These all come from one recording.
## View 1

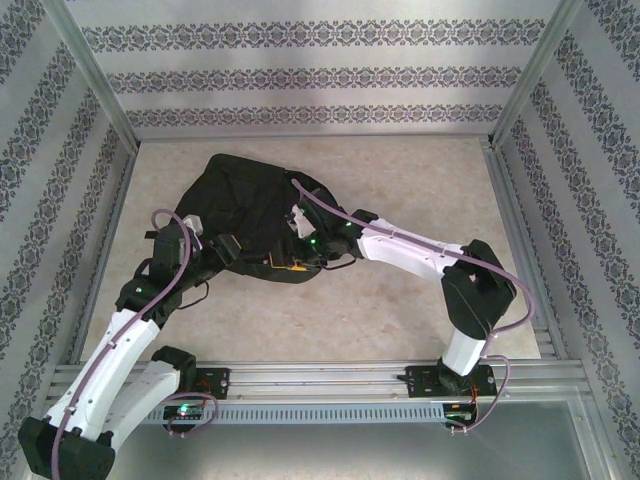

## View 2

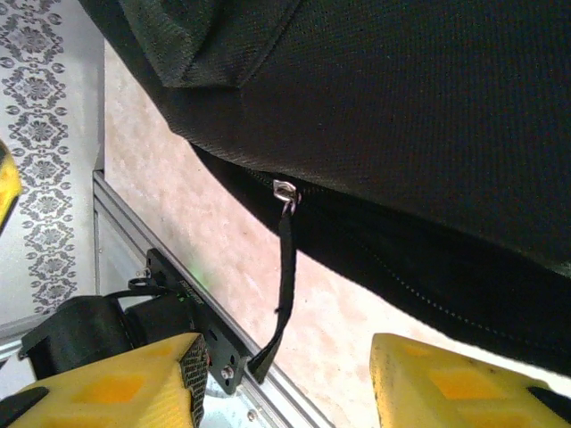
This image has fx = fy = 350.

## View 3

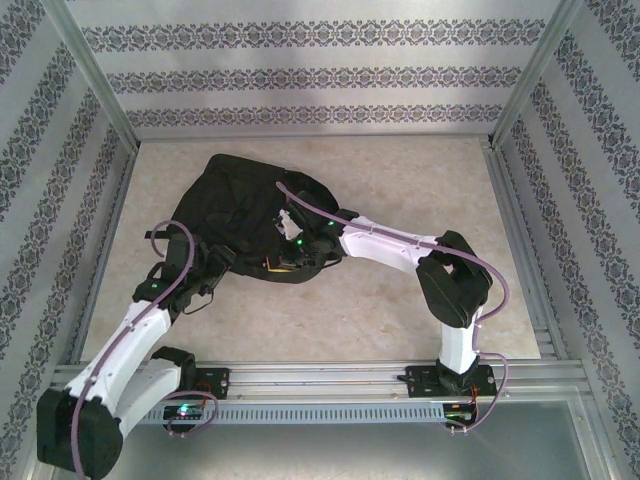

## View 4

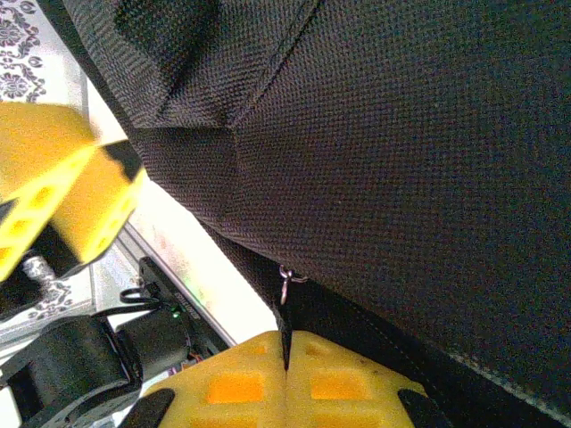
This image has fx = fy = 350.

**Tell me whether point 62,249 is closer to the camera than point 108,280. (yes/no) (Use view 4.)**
Yes.

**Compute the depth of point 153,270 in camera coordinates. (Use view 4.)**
16.0 inches.

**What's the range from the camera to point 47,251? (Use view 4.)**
6.8 inches.

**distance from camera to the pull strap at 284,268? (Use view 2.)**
4.2 inches.

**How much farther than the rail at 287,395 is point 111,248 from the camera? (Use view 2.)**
10.5 inches.

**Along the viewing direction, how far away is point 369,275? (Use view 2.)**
3.9 inches.

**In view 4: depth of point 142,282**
17.0 inches.

